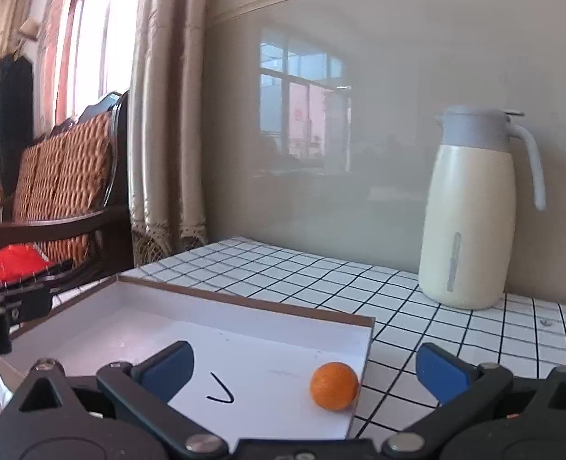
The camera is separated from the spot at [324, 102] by 61.3cm.
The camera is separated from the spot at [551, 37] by 34.8cm.
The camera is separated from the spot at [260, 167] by 72.8cm.
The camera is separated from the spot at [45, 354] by 29.4cm.
